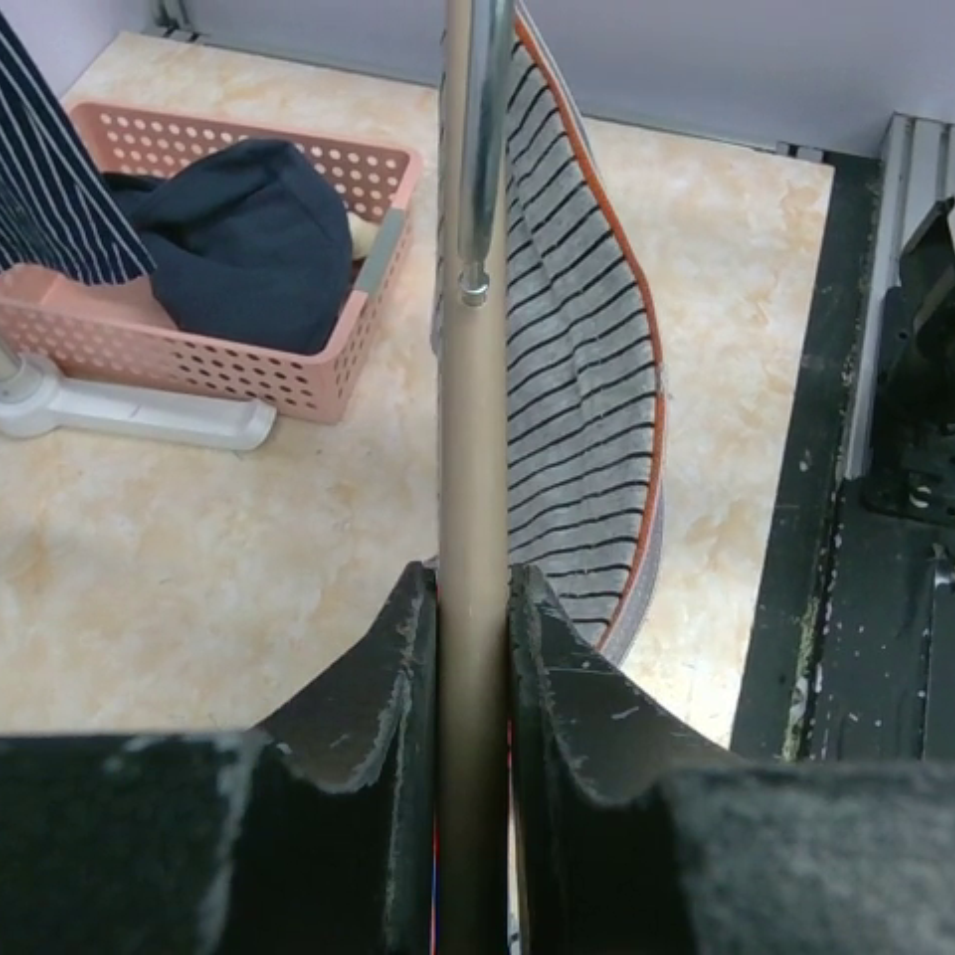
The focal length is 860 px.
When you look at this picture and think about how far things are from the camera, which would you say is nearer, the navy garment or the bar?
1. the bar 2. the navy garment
1. the bar
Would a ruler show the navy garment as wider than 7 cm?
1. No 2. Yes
2. Yes
